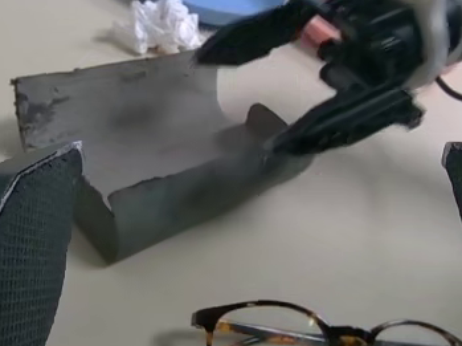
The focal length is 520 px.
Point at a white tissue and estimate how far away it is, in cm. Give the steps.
Position in the image: (160, 25)
Edge pixels: (111, 34), (197, 18)
Span in pixels = √((197 - 111)² + (34 - 18)²) = 87 px
Real span ≈ 7.9 cm
Depth = focal length × real span / span in pixels = 520 × 7.9 / 87 = 47.2 cm
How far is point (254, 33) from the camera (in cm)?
31.1
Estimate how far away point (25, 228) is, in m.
0.07
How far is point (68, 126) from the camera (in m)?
0.31
